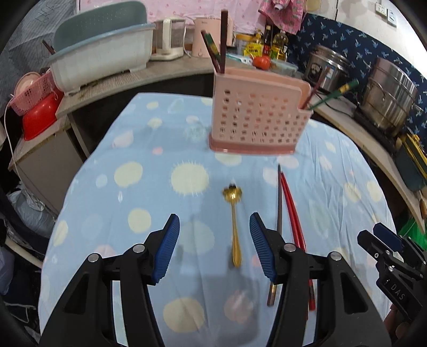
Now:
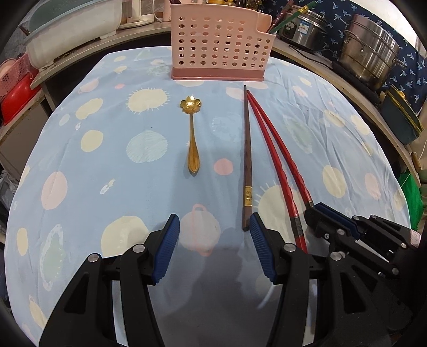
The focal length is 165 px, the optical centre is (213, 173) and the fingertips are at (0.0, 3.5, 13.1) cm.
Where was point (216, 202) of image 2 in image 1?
[251, 288]
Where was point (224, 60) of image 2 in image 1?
[262, 137]
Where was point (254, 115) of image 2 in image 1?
[286, 206]
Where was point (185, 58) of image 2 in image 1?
[225, 132]
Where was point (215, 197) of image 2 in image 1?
[251, 284]
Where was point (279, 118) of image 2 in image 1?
[305, 205]
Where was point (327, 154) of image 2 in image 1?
[339, 236]
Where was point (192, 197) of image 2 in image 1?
[234, 285]
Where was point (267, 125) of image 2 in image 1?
[295, 215]
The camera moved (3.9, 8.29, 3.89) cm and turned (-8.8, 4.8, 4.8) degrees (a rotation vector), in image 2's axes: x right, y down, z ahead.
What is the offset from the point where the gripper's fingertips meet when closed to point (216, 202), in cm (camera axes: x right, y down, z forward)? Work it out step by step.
Match in image 1: (251, 288)
Lens distortion: too large to triangulate
Depth by eye ≈ 14.1 cm
Right of the camera = (x - centre x) × depth / focal length = (216 - 213) × 14.1 / 165 = 0.3 cm
Down from the camera = (y - centre y) × depth / focal length = (202 - 173) × 14.1 / 165 = 2.5 cm
From the fingertips = (right, down, depth) - fingertips = (0.3, 2.5, 14.1) - (0.0, 3.5, 13.1) = (0.3, -1.0, 1.0) cm
Between the fingers? maybe
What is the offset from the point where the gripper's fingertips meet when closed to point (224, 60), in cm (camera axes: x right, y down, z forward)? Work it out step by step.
Match in image 1: (262, 137)
Lens distortion: too large to triangulate
Depth by eye ≈ 23.9 cm
Right of the camera ≈ 1.8 cm
Down from the camera ≈ -19.7 cm
From the fingertips = (right, down, depth) - fingertips = (1.8, -19.7, 23.9) - (0.0, 3.5, 13.1) = (1.8, -23.2, 10.8) cm
Between the fingers? no
